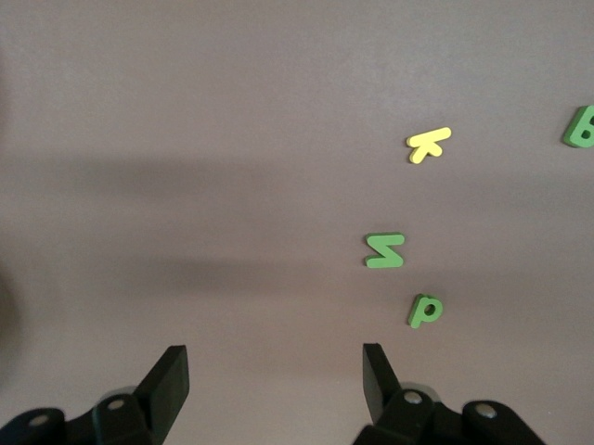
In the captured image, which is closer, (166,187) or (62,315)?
(166,187)

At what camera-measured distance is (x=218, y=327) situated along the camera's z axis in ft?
1.07

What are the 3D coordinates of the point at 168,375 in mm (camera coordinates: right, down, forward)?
(-47, 55, 129)

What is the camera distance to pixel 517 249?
12.58 inches

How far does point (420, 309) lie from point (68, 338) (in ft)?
1.05

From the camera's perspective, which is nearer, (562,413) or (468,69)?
(468,69)

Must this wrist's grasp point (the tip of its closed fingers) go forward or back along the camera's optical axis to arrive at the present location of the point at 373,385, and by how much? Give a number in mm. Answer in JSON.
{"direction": "back", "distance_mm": 35}

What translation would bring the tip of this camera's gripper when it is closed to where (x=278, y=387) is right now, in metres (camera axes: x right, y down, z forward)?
(-0.009, 0.100, 0.184)

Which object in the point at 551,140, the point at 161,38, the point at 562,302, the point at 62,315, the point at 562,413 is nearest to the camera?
the point at 161,38

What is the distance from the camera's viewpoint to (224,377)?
341 millimetres

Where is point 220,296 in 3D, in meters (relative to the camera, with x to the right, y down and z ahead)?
(-0.070, 0.064, 0.318)

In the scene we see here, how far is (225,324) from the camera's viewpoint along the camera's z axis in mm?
326

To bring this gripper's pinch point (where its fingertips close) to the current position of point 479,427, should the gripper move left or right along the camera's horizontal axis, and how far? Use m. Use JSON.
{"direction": "right", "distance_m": 0.058}

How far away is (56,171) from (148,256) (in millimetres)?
97

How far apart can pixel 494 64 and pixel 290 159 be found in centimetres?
17.4

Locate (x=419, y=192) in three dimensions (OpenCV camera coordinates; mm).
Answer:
(101, -27, 301)

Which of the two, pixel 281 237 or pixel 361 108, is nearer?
pixel 361 108

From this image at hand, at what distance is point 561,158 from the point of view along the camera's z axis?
0.30 m

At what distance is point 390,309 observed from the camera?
330mm

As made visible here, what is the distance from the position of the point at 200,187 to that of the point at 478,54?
9.50 inches

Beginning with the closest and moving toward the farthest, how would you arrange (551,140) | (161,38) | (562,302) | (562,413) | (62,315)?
(161,38)
(551,140)
(62,315)
(562,302)
(562,413)

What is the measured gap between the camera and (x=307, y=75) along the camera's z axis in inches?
10.71

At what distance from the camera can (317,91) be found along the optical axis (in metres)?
0.28

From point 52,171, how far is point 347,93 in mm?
241

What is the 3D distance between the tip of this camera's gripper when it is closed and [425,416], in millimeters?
79

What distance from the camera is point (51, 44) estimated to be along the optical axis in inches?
10.18

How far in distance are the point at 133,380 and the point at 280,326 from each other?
5.93 inches
